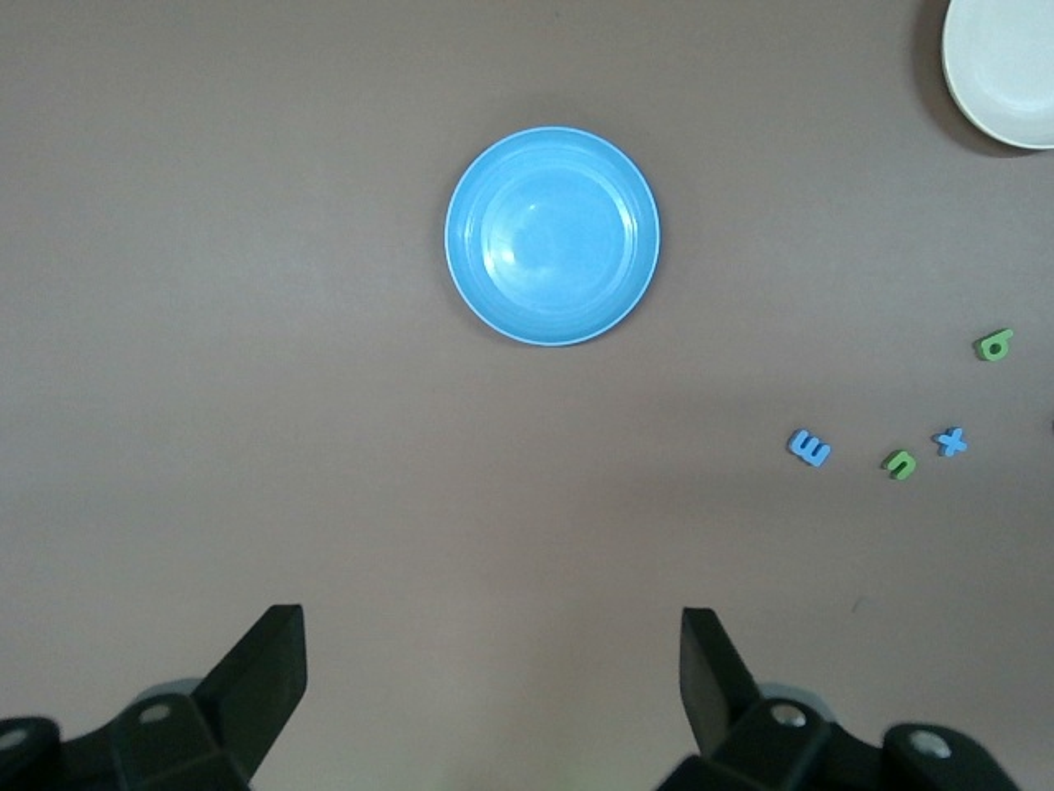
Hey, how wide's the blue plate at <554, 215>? 0.197 meters or so.
